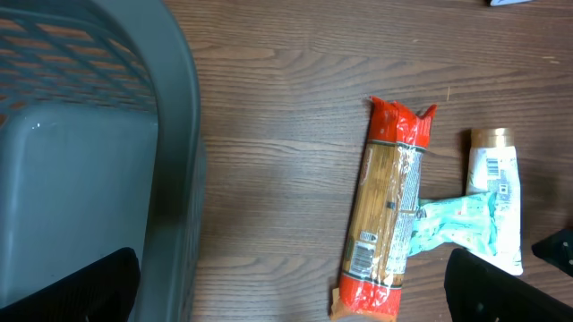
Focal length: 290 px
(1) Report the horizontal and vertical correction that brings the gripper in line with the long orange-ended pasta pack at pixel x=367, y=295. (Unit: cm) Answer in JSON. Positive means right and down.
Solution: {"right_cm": 10.5, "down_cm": 25.1}
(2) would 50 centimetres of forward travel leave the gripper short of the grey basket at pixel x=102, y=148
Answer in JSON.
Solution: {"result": false}
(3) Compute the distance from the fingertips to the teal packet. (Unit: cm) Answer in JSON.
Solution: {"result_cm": 36.8}
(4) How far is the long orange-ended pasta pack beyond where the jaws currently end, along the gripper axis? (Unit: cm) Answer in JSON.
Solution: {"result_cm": 19.2}
